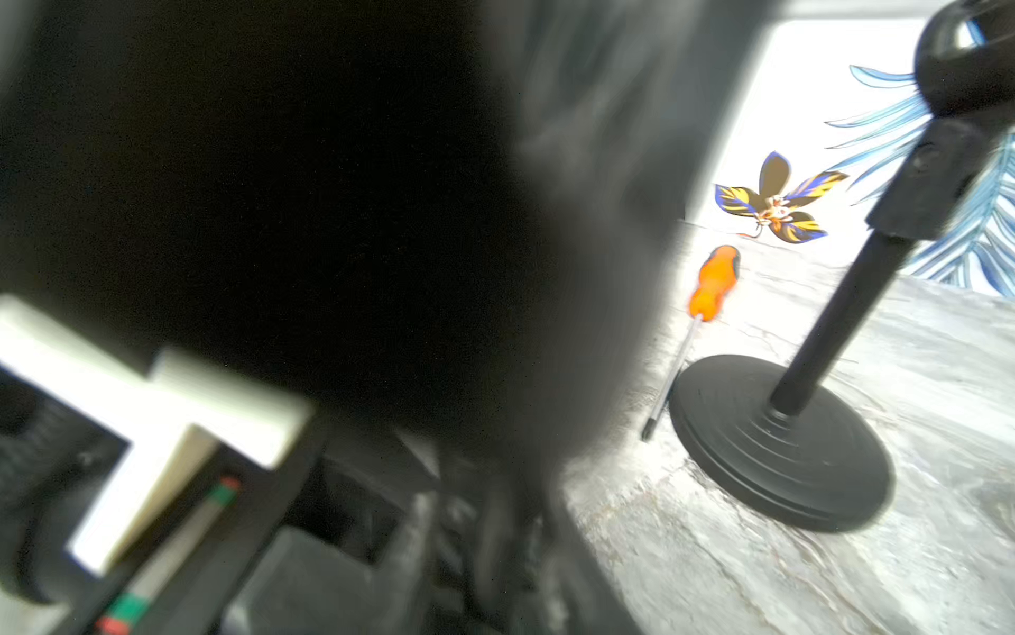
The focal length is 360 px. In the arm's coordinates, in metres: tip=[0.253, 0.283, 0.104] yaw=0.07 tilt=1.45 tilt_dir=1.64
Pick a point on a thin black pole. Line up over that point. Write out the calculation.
Thin black pole: pixel (879, 261)
Spot straight below the gripper: below the image
Error right in the image ≈ 0.172 m
Error up in the image ≈ 0.095 m
Image right, in the arm's axes = (cos(yaw), sin(yaw)) = (cos(0.07), sin(0.07)) = (0.998, 0.070)
Image up, in the arm's axes = (-sin(yaw), cos(yaw)) = (-0.070, 0.998)
Move = error right · image right + error up · image up = 0.172 · (0.998, 0.070) + 0.095 · (-0.070, 0.998) = (0.165, 0.107) m
Target = tip + move = (0.253, 0.283) + (0.165, 0.107) = (0.418, 0.390) m
Distance to move = √(0.165² + 0.107²) = 0.197 m
Already lined up (within 0.02 m)? 0.197 ≥ 0.02, so no
